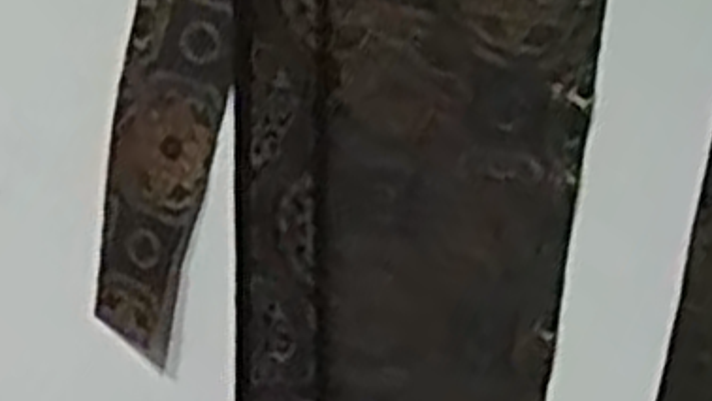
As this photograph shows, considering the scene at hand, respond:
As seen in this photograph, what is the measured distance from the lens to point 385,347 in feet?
2.005

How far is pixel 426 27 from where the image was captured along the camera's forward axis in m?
0.553

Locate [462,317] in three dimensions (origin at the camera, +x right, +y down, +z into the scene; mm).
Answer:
(43, 47, 597)

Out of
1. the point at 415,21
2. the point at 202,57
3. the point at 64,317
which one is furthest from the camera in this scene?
the point at 64,317

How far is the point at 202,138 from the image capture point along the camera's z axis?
62.3 centimetres

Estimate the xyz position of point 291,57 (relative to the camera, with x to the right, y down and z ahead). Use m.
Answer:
(-0.026, -0.056, 0.593)

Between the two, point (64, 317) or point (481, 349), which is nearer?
point (481, 349)

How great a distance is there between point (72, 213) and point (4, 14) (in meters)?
0.096

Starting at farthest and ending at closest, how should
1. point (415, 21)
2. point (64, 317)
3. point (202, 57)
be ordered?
point (64, 317)
point (202, 57)
point (415, 21)

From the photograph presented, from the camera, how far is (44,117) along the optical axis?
2.198 ft

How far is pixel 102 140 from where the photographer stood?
0.644m

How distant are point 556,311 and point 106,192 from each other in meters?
0.203

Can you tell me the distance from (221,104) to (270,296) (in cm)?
8.3

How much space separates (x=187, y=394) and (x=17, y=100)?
0.508 ft

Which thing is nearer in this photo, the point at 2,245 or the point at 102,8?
the point at 102,8

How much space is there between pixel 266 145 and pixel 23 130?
0.443 feet

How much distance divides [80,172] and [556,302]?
0.218m

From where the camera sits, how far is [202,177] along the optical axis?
0.627 m

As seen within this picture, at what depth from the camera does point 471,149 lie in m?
0.572

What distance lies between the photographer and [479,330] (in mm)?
596

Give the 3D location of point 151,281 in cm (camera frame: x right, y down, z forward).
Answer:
(-8.9, 3.5, 64.6)

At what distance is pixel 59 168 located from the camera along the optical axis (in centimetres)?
66.6
